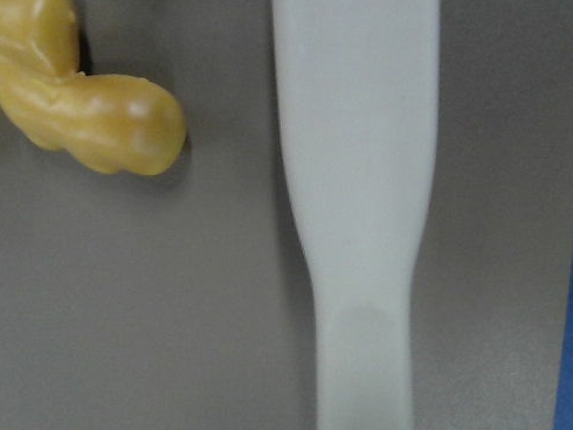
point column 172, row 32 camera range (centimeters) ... 21.7
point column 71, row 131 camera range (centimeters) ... 20.4
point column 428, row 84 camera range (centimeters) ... 14.0
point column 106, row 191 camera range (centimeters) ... 23.8
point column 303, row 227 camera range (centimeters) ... 14.8
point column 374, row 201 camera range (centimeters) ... 14.0
